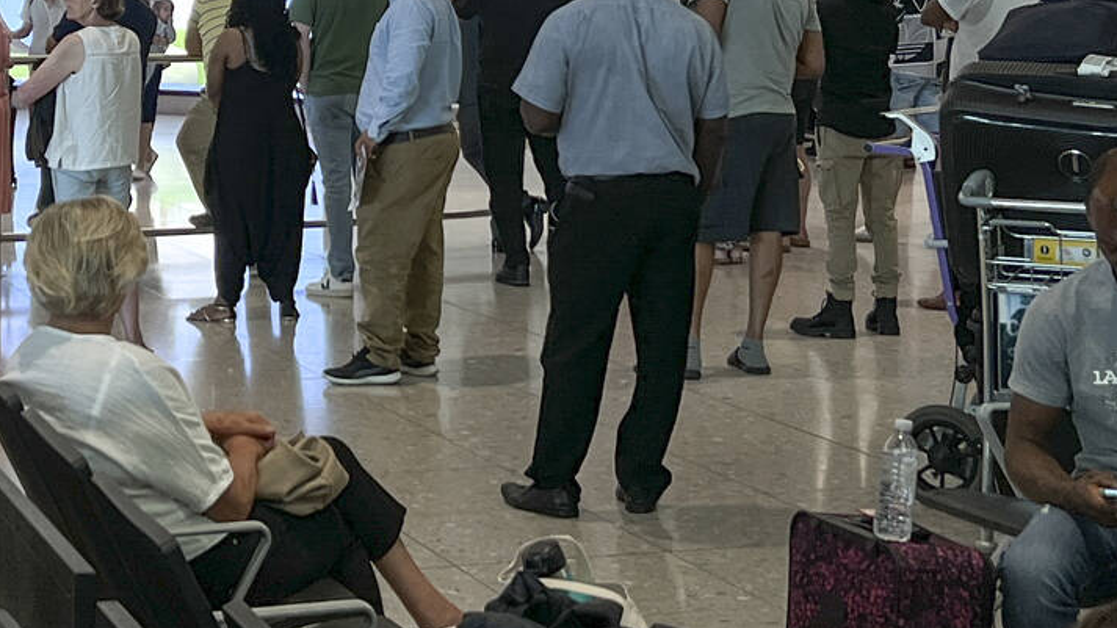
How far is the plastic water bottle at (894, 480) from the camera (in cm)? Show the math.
Opposite edges: (902, 417), (892, 543)
Real size ≈ 26.0 cm
Size in the image = √((902 - 892)² + (543 - 417)²) = 126 px
Focal length ≈ 2470 px
Depth = focal length · real size / size in the image = 2470 · 26.0 / 126 = 509.7 cm
